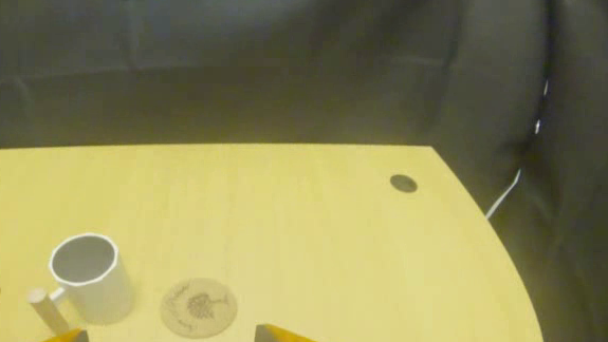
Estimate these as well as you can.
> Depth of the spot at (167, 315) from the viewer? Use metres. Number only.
0.316
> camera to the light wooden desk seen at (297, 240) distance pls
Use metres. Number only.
0.460
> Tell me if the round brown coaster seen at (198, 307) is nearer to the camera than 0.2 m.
no
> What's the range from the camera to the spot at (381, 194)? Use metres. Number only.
0.576
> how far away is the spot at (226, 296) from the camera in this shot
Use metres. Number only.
0.353
